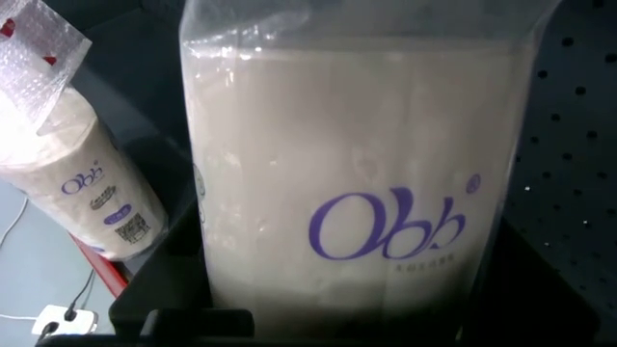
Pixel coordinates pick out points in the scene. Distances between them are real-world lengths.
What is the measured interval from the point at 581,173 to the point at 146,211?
382 millimetres

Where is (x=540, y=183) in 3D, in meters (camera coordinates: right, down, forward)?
(0.207, 0.010, 0.282)

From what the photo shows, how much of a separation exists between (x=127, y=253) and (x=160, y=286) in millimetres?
289

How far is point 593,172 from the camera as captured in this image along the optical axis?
9.68 inches

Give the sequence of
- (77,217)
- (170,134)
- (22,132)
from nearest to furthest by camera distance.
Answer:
(22,132) < (77,217) < (170,134)

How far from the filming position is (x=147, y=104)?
0.476m

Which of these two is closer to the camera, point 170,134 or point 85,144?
point 85,144

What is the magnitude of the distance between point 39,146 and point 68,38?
8.9 cm

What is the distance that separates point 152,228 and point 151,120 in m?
0.197

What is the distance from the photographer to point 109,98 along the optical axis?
1.586ft

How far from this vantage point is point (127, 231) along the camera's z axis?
29.8 centimetres

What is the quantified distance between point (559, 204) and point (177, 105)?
47.5 cm

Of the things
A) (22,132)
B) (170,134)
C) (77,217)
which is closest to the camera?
(22,132)

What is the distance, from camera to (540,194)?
0.286 meters

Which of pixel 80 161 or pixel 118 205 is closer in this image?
pixel 80 161

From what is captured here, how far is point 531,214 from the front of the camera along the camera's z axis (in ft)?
0.981

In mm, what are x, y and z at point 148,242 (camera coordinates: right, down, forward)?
(-164, 73, 328)

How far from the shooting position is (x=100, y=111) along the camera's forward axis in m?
0.467

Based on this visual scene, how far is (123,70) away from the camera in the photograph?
1.721 ft

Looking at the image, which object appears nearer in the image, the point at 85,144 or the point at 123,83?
the point at 85,144

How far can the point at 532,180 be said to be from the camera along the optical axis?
0.939ft

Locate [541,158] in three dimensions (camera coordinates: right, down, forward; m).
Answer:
(0.201, -0.012, 0.272)

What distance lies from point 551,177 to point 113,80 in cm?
59.5
